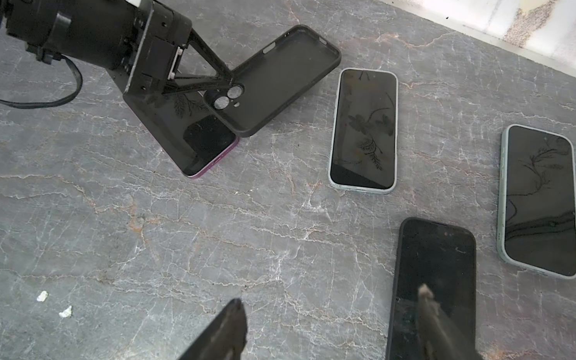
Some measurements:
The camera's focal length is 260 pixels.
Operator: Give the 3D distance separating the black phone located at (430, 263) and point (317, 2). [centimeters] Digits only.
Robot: 36.3
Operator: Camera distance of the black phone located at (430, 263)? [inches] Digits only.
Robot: 9.4
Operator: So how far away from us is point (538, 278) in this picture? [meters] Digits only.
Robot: 0.226
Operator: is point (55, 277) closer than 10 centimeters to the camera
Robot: no
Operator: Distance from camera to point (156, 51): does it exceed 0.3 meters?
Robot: no
